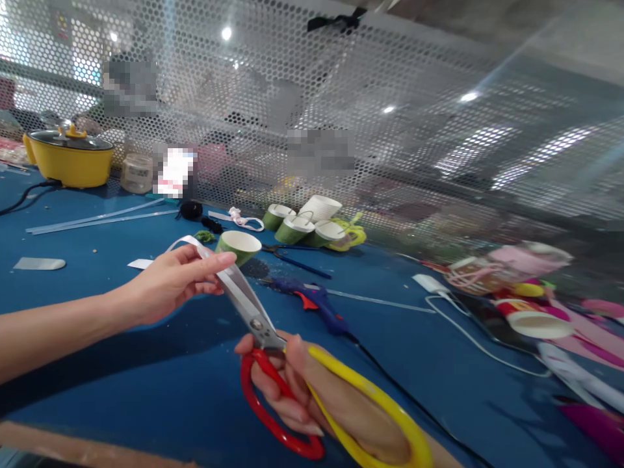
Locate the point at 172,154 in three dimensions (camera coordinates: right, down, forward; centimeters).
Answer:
(-31.4, -27.1, 42.7)

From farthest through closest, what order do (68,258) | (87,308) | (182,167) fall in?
(182,167) > (68,258) > (87,308)

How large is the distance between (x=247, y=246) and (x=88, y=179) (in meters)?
0.404

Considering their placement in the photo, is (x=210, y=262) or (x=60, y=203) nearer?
(x=210, y=262)

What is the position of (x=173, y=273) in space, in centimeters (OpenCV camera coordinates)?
(-10.5, 4.6, 14.5)

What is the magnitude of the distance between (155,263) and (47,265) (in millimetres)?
188

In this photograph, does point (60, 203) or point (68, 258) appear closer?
point (68, 258)

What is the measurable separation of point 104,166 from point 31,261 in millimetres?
316

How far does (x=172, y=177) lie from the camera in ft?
1.409

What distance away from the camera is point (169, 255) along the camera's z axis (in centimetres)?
17.3

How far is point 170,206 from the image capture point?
433 millimetres

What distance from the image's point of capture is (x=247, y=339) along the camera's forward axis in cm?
19.5

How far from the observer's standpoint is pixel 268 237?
0.547 meters

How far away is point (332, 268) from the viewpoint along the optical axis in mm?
560

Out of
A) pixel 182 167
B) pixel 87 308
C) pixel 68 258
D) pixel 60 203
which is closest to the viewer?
pixel 87 308

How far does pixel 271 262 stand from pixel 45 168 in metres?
0.556

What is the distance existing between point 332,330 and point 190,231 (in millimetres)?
327

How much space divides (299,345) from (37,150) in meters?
0.591

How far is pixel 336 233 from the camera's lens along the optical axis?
60.1 centimetres

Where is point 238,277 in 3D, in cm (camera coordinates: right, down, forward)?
(-6.4, 5.6, 19.6)

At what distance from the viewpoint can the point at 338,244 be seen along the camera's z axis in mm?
645

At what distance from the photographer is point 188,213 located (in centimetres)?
41.8
